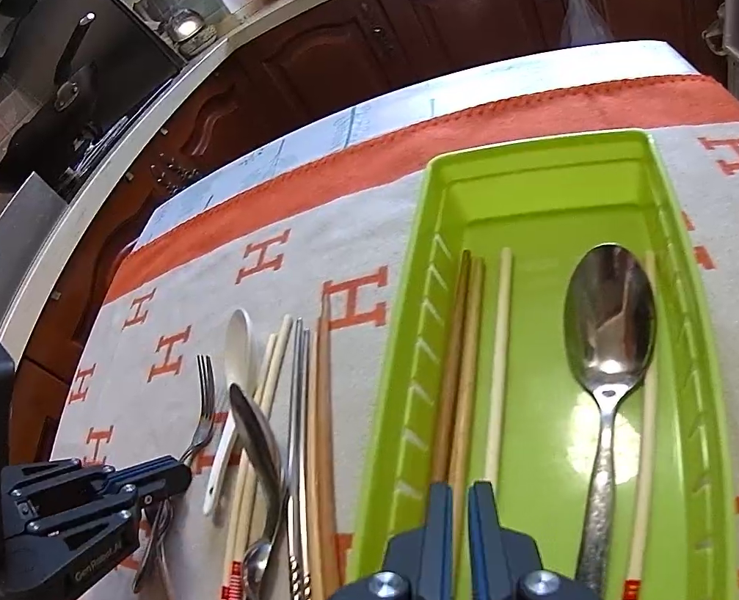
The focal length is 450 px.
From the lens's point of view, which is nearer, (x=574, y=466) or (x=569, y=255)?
(x=574, y=466)

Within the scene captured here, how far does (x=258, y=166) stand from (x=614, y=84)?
366 millimetres

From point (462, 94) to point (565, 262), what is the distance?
9.68 inches

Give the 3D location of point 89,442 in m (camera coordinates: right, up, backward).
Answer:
(-0.265, -0.114, -0.341)

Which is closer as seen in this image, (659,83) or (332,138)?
(659,83)

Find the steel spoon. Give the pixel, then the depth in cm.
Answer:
(608, 343), 15.6 cm

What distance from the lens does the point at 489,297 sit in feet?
0.717

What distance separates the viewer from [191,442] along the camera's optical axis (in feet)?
0.854

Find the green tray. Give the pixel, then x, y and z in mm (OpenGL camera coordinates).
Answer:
(536, 206), at (91, 55, -236)

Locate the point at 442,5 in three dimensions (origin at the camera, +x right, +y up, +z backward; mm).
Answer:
(116, 639, -804)

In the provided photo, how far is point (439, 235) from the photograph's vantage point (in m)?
0.222

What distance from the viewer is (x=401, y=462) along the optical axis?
15.5cm

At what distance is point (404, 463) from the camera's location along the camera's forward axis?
0.157 metres

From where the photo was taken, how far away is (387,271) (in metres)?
0.268

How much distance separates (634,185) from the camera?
20.5 cm

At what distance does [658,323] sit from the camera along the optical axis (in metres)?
0.168

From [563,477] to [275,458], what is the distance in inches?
5.04

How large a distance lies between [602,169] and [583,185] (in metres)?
0.015

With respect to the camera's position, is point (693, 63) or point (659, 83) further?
point (693, 63)
